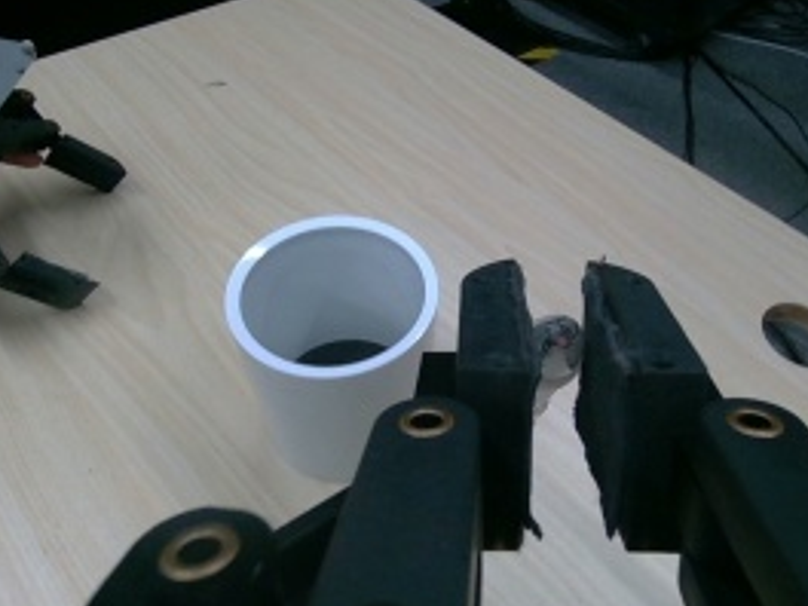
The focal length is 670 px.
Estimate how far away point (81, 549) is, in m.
0.285
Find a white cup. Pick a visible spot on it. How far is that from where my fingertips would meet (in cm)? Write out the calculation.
Where the fingertips would meet: at (544, 310), depth ≈ 11.2 cm
White cup: at (332, 283), depth ≈ 32.0 cm
Forward = object depth − fingertip depth = 32.0 − 11.2 = 20.8 cm
Right of the fingertips ≈ -8.5 cm
Down from the fingertips ≈ -0.1 cm
Distance = √(forward² + right² + down²) = √(20.8² + (-8.5)² + (-0.1)²) = 22.5 cm
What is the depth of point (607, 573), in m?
0.301
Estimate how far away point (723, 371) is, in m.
0.382
